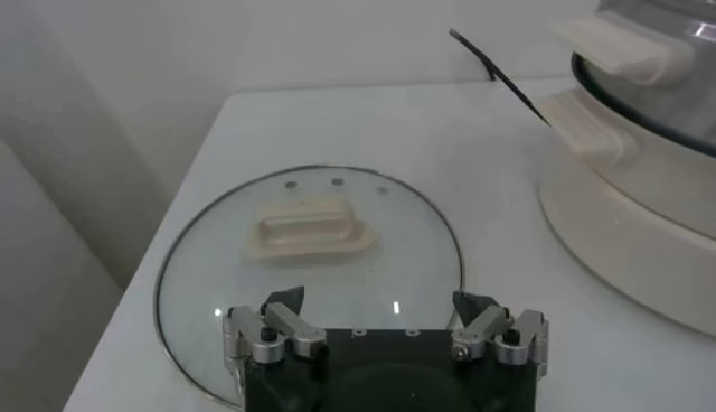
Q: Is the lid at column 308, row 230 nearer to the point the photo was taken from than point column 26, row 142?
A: yes
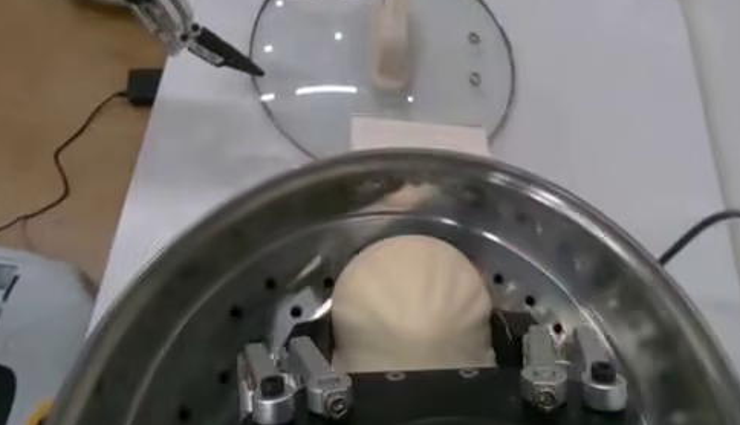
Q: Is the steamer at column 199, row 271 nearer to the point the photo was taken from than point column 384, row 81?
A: yes
